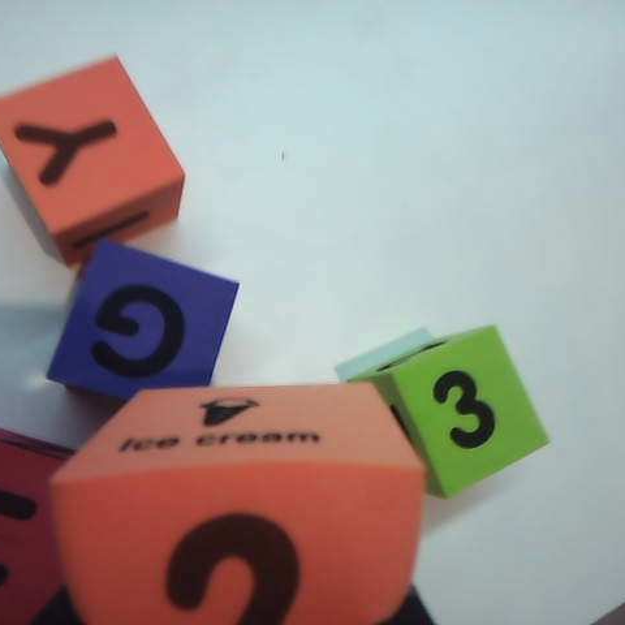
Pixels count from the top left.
Input: What's the grasp width for the purple cube in cm? Tell me briefly.
Output: Looks like 4.9 centimeters.
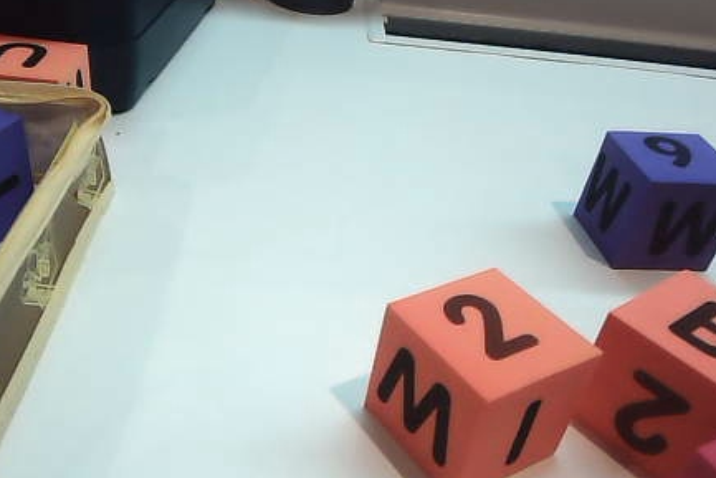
Input: What's the grasp width for the orange foam cube at (480, 372) in cm? Tell me briefly.
Output: Looks like 6.8 centimeters.
